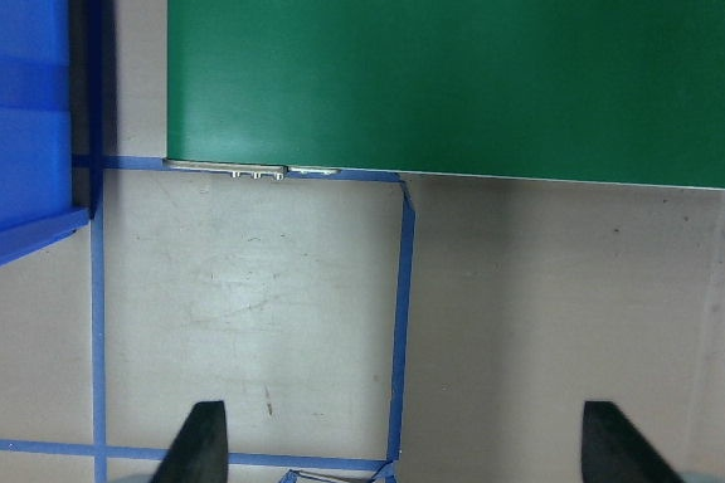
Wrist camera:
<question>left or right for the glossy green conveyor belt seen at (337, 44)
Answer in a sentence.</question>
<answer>To line up with the glossy green conveyor belt, the gripper must shift left.</answer>
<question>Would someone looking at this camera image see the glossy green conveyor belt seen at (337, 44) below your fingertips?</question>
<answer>No.</answer>
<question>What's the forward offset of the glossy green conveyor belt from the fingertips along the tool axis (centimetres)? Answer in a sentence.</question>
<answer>Along the gripper's pointing direction, the glossy green conveyor belt lies ahead of the fingertips by 22.3 centimeters.</answer>
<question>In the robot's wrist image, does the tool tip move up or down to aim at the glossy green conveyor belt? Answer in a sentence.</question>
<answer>To face the glossy green conveyor belt head-on, the arm should shift in its camera frame up.</answer>
